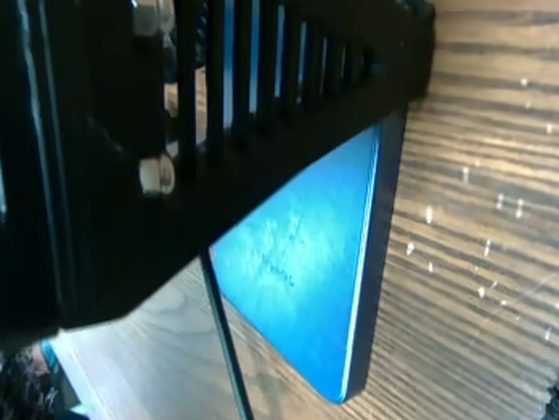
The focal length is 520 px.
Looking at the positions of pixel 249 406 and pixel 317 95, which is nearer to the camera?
pixel 317 95

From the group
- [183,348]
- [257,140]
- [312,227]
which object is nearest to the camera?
[257,140]

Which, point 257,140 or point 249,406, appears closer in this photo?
point 257,140

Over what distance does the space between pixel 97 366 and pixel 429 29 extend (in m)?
0.432

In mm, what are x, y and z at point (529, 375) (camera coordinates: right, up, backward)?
(50, -33, -102)

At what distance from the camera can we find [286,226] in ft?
0.499

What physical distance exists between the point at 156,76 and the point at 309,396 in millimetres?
140

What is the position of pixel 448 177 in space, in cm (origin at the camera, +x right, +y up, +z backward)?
(3.6, 0.7, -10.8)

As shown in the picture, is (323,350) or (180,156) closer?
(180,156)

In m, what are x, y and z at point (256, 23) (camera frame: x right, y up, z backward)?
(-0.003, 0.027, -0.074)

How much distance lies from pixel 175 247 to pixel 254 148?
0.062 ft

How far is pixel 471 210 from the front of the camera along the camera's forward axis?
105 millimetres

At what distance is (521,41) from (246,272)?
0.118 m

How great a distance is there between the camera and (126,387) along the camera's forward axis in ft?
1.261

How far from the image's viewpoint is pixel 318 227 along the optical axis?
0.457 feet

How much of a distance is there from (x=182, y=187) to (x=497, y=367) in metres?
0.079

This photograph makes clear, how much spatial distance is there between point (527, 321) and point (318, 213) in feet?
0.190

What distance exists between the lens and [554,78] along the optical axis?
0.279 feet

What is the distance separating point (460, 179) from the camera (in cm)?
10.5

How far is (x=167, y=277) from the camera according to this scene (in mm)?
68

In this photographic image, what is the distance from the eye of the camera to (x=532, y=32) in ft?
0.283

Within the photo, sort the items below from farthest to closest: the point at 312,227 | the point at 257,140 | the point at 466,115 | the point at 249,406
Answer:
the point at 249,406 → the point at 312,227 → the point at 466,115 → the point at 257,140

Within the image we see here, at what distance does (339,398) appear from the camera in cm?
14.9
